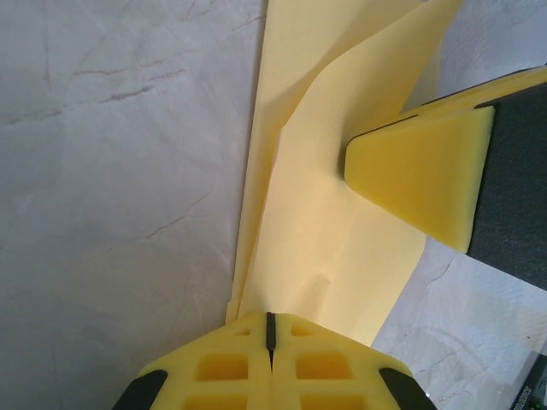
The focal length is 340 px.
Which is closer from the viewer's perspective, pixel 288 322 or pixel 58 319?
pixel 58 319

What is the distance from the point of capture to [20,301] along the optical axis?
56mm

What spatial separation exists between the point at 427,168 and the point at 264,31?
0.169ft

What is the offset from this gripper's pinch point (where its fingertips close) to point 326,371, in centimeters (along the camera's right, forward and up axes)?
(1.2, -2.1, 0.0)

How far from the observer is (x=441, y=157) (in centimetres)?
7.9

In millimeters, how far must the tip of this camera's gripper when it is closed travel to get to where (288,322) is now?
12

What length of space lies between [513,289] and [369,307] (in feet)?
0.74

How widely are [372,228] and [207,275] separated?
2.63 inches

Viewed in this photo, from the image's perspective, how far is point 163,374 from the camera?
0.06 metres

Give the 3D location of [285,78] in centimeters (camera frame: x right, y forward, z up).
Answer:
(0.4, 8.5, 3.3)

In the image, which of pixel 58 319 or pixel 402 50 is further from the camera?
pixel 402 50

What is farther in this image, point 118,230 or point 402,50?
point 402,50

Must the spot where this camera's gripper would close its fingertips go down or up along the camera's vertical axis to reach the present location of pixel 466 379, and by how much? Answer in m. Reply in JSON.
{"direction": "down", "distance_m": 0.087}

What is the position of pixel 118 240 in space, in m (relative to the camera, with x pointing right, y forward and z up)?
(-0.029, 0.065, -0.007)

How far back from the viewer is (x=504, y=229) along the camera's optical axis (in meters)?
0.08

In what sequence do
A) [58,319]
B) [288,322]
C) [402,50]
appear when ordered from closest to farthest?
[58,319], [288,322], [402,50]

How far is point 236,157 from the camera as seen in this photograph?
8.0cm

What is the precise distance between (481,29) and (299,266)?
0.15 meters

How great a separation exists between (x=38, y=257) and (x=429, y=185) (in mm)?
84

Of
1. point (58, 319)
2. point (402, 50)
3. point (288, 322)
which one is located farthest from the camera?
point (402, 50)

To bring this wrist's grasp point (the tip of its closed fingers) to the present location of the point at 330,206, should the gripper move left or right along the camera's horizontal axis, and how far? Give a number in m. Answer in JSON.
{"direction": "right", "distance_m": 0.018}

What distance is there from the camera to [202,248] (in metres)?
0.08

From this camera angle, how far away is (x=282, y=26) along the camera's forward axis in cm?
8.2

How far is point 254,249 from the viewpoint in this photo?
88 mm

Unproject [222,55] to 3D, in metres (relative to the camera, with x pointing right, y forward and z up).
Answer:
(-0.010, 0.073, 0.033)

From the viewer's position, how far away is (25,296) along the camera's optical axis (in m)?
0.06

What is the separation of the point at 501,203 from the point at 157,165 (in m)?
0.08
